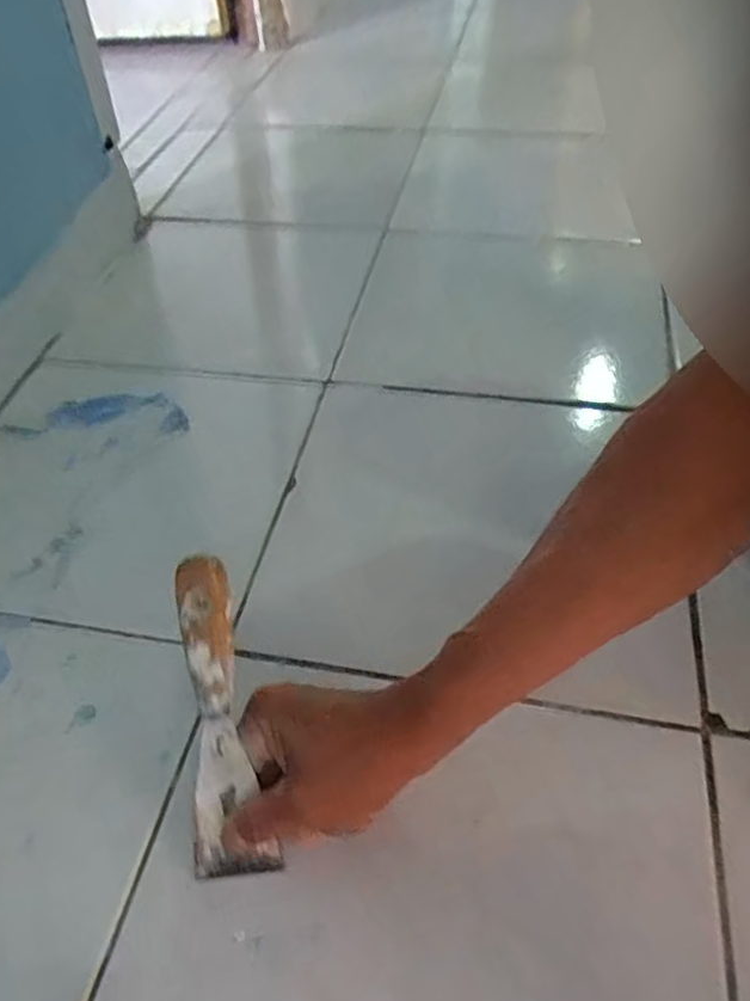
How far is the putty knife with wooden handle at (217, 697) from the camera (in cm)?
37.3
